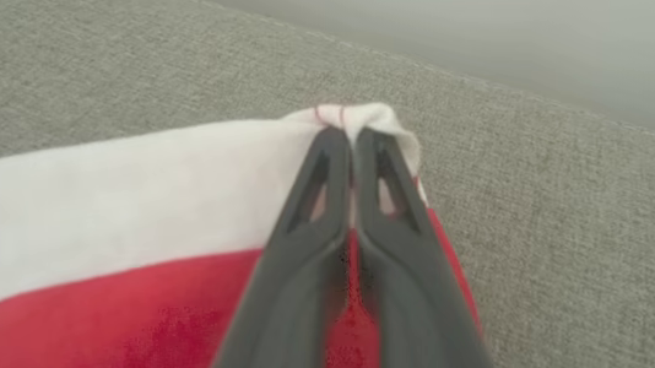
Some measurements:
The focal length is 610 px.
How far does the camera sit from the spot at (628,223), in centimeters? Just the number.
14.6

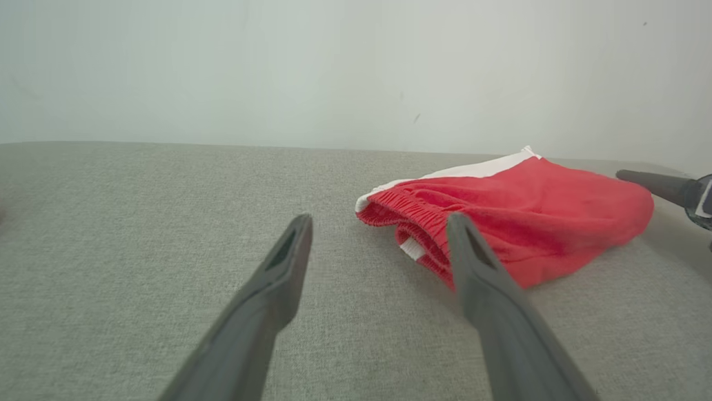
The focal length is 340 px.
How far does the camera sit from the pale wall seen at (348,42), in centimeters? Just the number.
51.4

